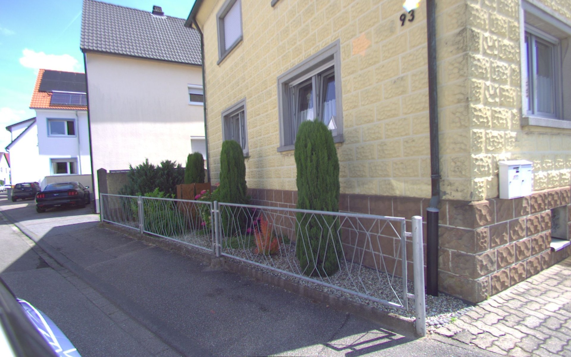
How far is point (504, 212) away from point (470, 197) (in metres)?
0.48

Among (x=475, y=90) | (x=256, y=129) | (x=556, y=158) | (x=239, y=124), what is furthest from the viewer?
(x=239, y=124)

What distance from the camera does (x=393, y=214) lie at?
3.62 meters

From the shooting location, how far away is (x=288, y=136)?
5904 mm

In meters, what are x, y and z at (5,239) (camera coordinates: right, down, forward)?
(-7.85, 1.71, 8.44)

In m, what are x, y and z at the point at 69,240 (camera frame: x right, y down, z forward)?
(-5.30, 1.54, 7.44)

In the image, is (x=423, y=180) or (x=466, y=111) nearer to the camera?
(x=466, y=111)

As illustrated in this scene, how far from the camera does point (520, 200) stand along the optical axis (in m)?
3.14

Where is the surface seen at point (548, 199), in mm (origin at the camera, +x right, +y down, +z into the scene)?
(3127, 255, 3469)

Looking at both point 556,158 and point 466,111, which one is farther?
point 556,158

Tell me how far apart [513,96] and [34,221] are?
14735 millimetres

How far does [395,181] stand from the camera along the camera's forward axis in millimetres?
3628

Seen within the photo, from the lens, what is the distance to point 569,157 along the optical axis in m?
3.92

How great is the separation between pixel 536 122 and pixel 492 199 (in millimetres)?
1307

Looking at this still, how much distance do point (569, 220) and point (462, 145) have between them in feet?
8.04

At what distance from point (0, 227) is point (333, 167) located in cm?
1337

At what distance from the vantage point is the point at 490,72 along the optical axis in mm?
2939

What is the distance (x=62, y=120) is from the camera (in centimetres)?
2197

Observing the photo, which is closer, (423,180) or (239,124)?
(423,180)

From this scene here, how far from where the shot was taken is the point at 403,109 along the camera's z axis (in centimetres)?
347

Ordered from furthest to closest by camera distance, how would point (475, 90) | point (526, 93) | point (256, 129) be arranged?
point (256, 129) > point (526, 93) > point (475, 90)

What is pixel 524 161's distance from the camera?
3038mm

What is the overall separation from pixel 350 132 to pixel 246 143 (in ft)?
12.1
